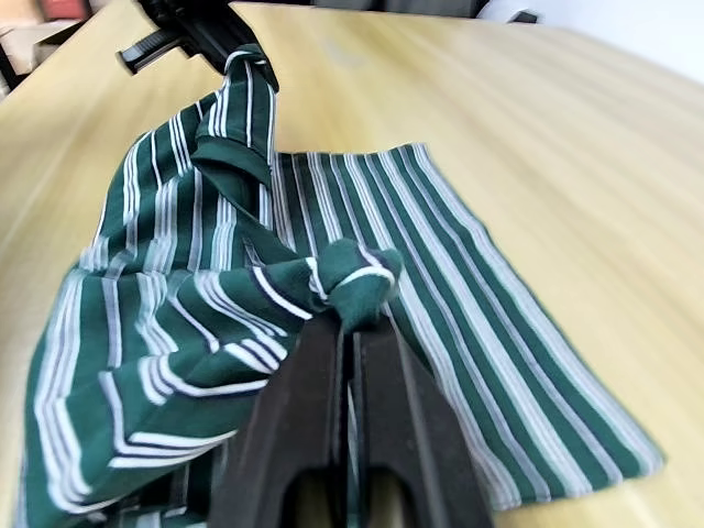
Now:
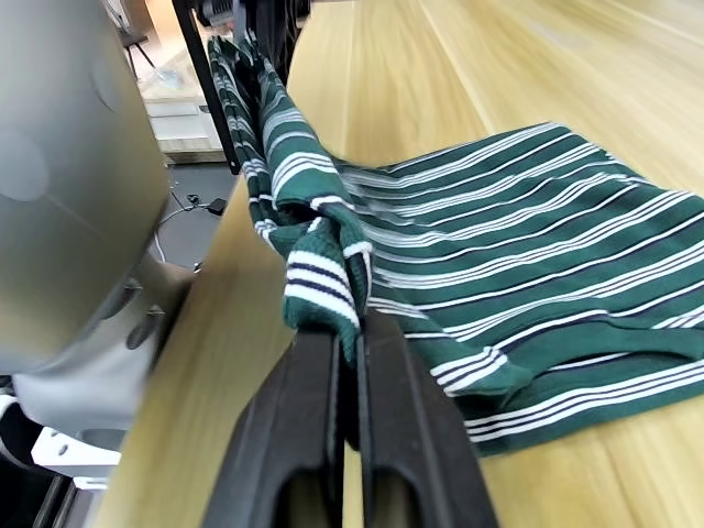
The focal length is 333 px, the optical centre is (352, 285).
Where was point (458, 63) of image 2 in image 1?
hidden
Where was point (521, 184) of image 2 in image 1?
moved
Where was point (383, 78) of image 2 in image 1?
[143, 87]
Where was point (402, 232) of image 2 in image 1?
moved
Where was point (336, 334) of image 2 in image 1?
on the gripper
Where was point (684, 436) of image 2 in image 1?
hidden
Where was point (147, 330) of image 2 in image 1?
out of view
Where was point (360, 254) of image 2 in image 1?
moved
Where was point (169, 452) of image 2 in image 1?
out of view
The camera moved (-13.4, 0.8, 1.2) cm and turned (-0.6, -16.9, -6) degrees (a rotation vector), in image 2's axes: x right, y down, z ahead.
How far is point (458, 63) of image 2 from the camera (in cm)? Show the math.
Match in image 1: hidden, so can't triangulate
Depth by eye ≈ 44.0 cm
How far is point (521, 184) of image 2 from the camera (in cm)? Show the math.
Match in image 1: it moved, so can't triangulate
Depth by eye ≈ 24.5 cm
